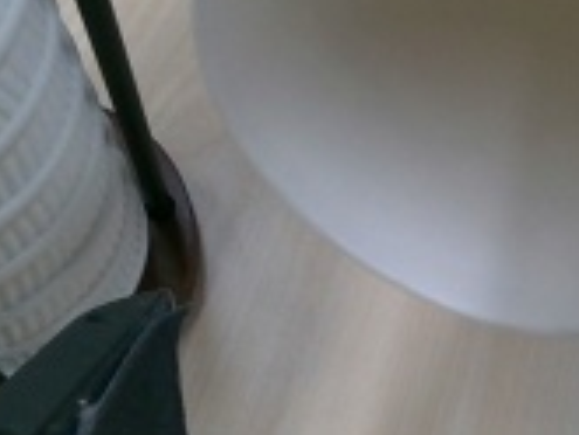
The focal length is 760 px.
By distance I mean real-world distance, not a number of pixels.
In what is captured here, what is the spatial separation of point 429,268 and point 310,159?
0.028 meters

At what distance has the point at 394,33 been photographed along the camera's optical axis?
0.369 ft

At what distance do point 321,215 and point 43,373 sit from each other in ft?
0.219

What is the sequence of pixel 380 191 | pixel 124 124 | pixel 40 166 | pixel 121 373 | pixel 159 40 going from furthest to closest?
pixel 159 40, pixel 124 124, pixel 40 166, pixel 380 191, pixel 121 373

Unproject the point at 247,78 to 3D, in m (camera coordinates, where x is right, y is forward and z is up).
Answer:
(-0.006, 0.120, 0.021)

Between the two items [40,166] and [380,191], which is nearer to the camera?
[380,191]

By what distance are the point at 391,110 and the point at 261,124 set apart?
0.069 feet

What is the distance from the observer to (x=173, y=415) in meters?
0.091

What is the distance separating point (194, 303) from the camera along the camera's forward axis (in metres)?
0.221

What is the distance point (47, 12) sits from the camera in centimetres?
15.0

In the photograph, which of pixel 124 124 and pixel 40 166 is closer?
pixel 40 166

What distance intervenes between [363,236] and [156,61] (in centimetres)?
15.7

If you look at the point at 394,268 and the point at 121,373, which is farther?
the point at 394,268

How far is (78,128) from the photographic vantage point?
0.164 m

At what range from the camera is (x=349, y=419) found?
7.94 inches

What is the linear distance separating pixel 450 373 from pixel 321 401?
37 mm

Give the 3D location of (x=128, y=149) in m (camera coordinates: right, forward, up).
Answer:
(-0.039, 0.197, 0.016)

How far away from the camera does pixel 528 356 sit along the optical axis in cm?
20.9

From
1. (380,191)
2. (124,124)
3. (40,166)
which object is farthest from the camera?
(124,124)

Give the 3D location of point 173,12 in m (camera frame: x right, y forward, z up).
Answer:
(-0.039, 0.282, 0.071)

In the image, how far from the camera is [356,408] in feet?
0.666

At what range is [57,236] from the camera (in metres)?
0.169

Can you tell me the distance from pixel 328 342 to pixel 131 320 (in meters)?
0.132
